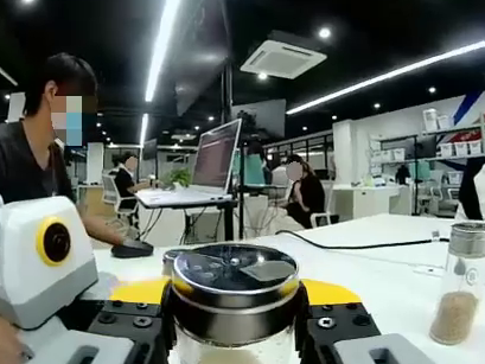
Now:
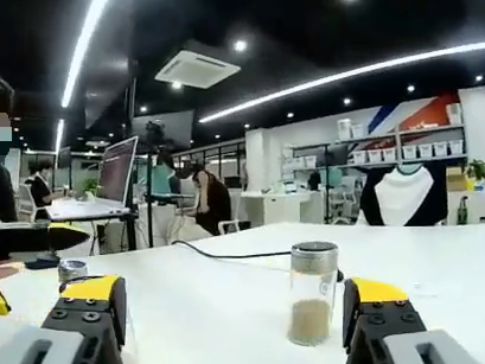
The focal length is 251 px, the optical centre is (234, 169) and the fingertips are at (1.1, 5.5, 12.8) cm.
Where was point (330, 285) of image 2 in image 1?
[478, 273]
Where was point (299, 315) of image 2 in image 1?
[447, 310]
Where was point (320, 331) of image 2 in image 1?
[465, 328]
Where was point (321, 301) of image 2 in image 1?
[468, 293]
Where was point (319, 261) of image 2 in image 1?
[480, 242]
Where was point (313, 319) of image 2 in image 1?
[461, 314]
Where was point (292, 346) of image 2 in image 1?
[436, 345]
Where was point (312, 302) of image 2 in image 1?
[460, 295]
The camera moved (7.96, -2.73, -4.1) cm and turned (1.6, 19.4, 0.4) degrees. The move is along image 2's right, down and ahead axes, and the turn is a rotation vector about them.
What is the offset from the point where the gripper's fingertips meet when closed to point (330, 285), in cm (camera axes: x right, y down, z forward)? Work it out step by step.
In image 1: (478, 273)
Lens distortion: too large to triangulate
Estimated depth: about 23.8 cm
Right of the camera: about 10.5 cm
Down from the camera: about 12.6 cm
From the fingertips = (right, down, depth) - fingertips = (10.5, 12.6, 23.8) - (1.1, 5.5, 12.8) = (9.4, 7.1, 11.0) cm
Would the fingertips close on that exact spot? no
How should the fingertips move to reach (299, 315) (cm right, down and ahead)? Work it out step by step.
In image 1: (447, 310)
Lens distortion: too large to triangulate
Estimated depth: about 24.2 cm
Right of the camera: about 7.4 cm
Down from the camera: about 16.6 cm
From the fingertips = (right, down, depth) - fingertips = (7.4, 16.6, 24.2) - (1.1, 5.5, 12.8) = (6.3, 11.1, 11.4) cm
Would the fingertips close on that exact spot? no
